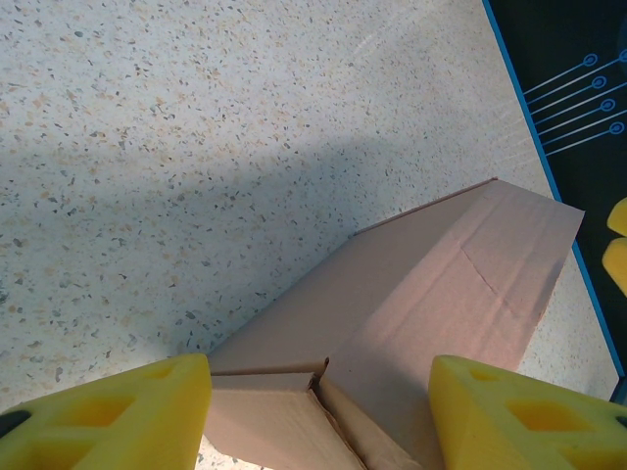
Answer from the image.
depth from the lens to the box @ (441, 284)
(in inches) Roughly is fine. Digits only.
5
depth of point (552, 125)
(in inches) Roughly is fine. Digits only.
24
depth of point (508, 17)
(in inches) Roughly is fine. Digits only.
25
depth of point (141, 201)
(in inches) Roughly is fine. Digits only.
7
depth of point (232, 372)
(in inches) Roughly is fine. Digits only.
5
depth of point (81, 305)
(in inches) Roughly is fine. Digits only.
6
